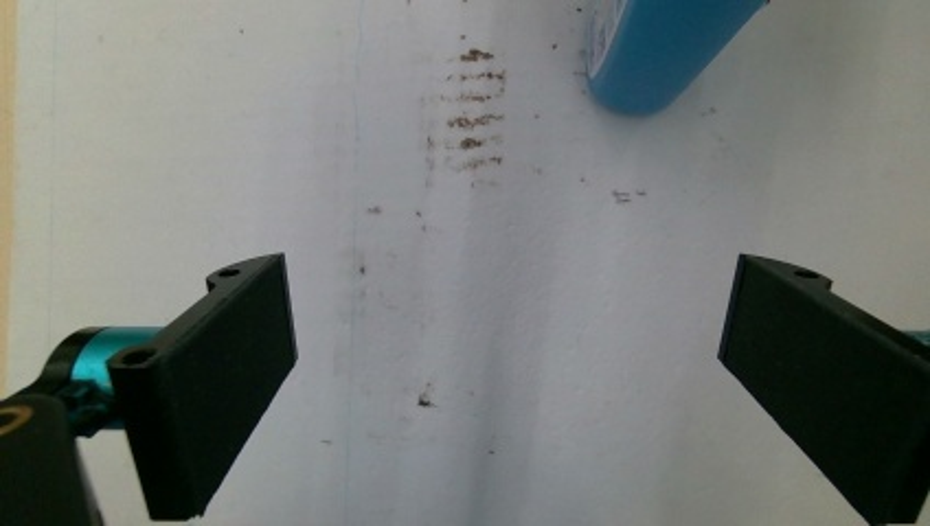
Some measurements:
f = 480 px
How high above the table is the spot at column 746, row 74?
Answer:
0.0 cm
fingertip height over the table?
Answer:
13.0 cm
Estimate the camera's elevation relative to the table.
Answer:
24.4 cm
